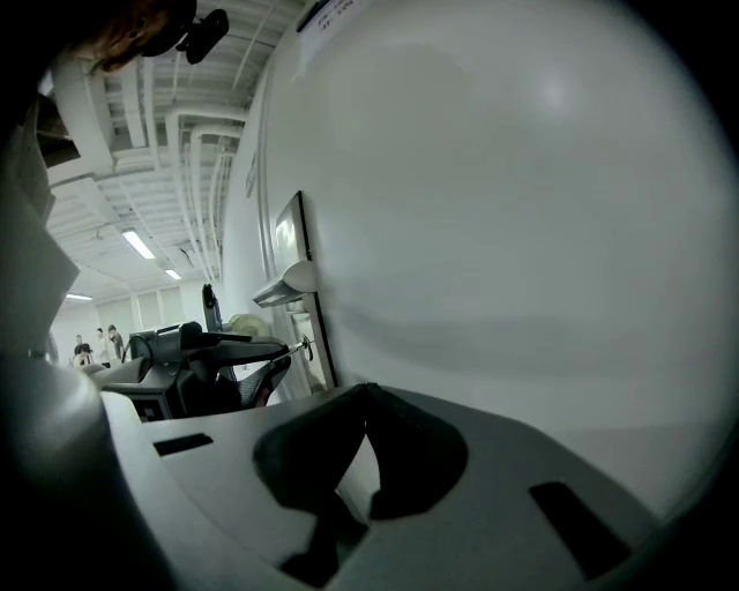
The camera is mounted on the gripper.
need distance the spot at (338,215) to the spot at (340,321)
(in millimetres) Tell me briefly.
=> Around 108mm, point to point.
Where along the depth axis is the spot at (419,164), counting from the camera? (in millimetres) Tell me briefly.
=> Maybe 92mm.
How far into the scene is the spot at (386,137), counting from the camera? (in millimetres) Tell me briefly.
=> 102mm or so.
